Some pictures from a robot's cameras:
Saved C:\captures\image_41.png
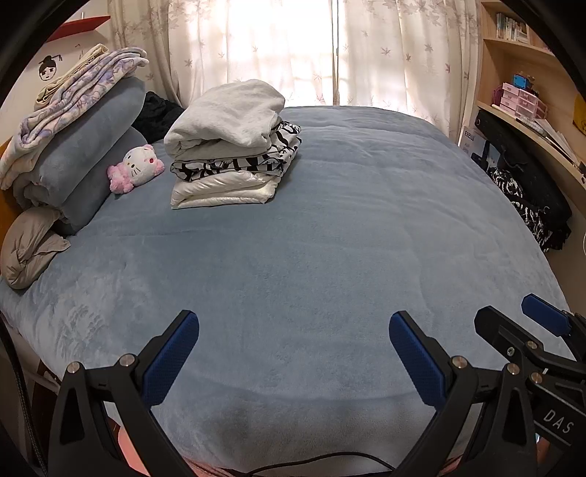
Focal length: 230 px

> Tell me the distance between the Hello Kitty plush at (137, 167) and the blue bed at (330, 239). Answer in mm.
Straight line: 673 millimeters.
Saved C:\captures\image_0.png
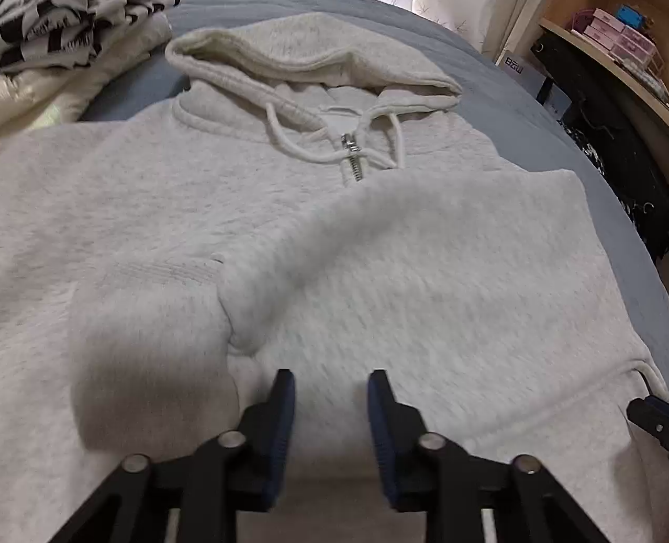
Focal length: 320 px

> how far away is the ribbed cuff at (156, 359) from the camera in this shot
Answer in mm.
It's roughly 90 millimeters from the lens.
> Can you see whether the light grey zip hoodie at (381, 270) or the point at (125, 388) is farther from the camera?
The light grey zip hoodie at (381, 270), it's more distant.
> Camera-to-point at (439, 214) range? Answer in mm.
Close to 189 millimeters.
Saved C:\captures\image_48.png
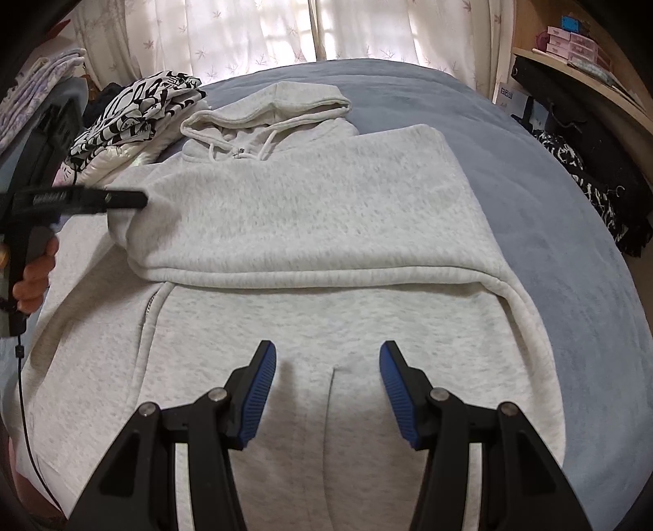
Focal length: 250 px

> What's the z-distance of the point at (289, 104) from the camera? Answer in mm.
The point at (289, 104) sits about 331 millimeters away.
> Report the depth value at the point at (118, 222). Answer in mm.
Estimated at 183 millimeters.
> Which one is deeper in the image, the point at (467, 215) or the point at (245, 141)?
The point at (245, 141) is more distant.
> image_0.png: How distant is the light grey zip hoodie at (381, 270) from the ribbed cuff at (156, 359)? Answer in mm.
Estimated: 112 millimeters.
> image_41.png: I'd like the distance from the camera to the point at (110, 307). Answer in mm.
Approximately 310 millimeters.
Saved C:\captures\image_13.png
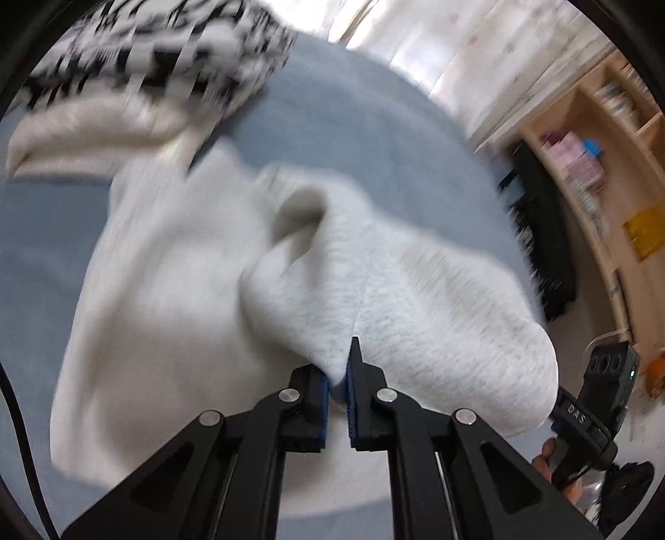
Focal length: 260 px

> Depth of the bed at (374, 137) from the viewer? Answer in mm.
Around 405 millimeters.
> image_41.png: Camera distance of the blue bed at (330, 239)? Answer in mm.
About 414 millimeters from the camera.
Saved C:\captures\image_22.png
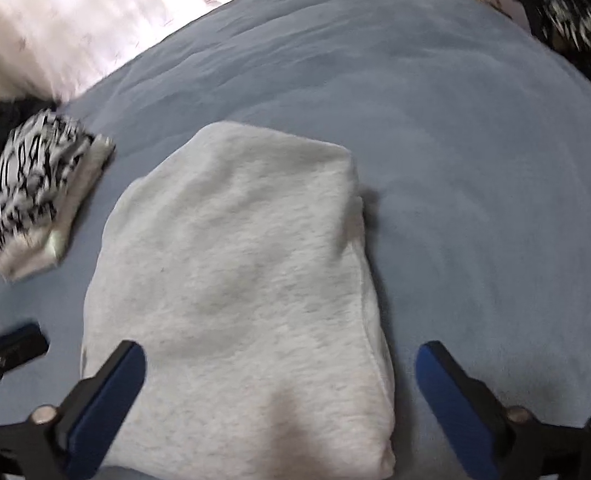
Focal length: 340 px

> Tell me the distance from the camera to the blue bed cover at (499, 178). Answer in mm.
The camera is 266 millimeters from the blue bed cover at (499, 178).
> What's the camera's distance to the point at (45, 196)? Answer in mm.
Close to 461 millimeters.
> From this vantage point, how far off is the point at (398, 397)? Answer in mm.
Approximately 214 millimeters.
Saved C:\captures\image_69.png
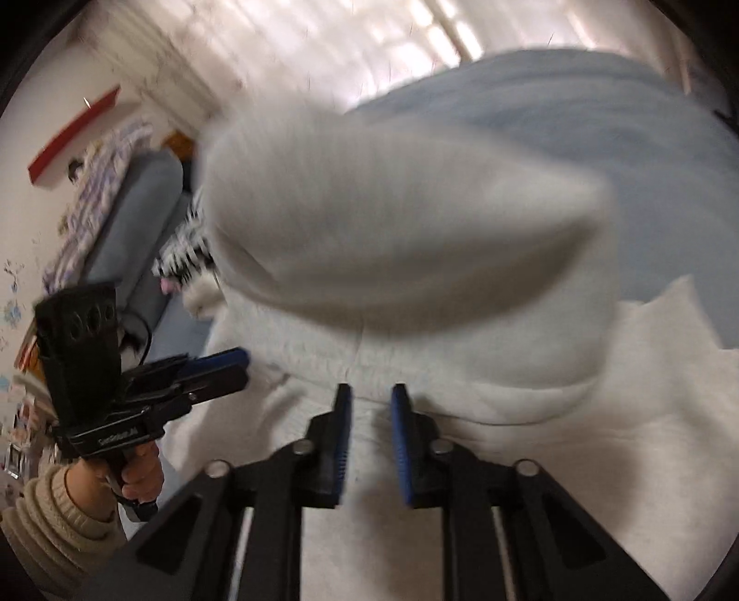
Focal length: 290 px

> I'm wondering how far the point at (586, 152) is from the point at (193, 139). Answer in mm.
Roughly 1733 millimeters in a straight line.
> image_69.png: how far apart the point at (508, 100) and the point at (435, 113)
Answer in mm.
About 145 millimeters apart.
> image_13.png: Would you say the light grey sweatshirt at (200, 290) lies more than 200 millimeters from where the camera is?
no
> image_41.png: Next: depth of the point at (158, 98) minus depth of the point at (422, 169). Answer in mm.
Close to 362 millimeters.
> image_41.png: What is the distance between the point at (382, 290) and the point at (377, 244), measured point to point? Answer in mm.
About 100 millimeters apart.
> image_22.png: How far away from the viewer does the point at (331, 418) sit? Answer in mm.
Maybe 157 millimeters.
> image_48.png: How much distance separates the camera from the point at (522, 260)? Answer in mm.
Looks like 187 millimeters.
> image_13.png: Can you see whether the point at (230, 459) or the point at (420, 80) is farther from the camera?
The point at (420, 80).
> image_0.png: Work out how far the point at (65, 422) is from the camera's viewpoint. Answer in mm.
87 millimeters, roughly.
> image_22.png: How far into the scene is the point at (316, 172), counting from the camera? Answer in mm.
That's 248 millimeters.
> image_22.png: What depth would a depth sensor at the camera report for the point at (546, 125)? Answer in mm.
Close to 266 millimeters.
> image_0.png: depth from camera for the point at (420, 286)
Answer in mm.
About 168 millimeters from the camera.
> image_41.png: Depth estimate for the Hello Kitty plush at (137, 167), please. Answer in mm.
Somewhere near 600 millimeters.
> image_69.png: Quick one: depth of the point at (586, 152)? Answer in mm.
That's 210 millimeters.
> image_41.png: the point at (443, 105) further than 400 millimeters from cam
yes
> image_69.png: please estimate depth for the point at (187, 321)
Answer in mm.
Approximately 550 millimeters.
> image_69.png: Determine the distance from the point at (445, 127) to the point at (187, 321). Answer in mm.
650 millimeters
